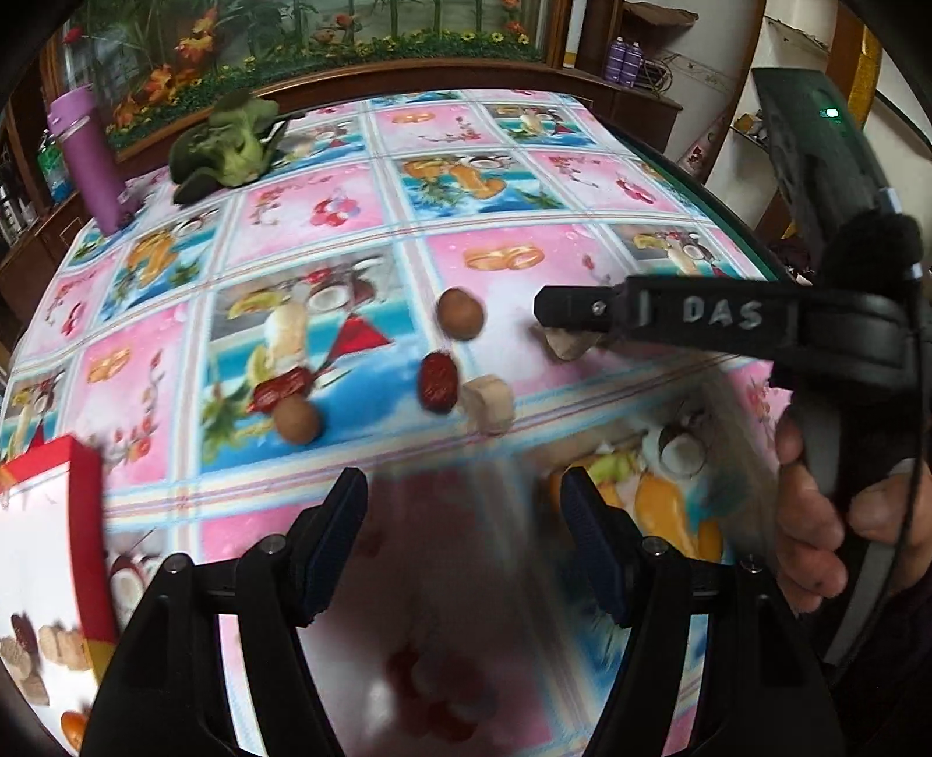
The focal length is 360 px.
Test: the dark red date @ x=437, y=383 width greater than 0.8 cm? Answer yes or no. Yes
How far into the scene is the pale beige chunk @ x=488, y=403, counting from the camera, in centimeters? Approx. 14.1 cm
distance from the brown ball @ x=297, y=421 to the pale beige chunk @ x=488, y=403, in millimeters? Approx. 75 mm
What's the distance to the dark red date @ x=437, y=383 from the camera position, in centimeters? Approx. 14.6 cm
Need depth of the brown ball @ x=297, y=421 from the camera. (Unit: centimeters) Approx. 12.8 cm
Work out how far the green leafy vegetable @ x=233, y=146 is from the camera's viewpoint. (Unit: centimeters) Approx. 22.2 cm
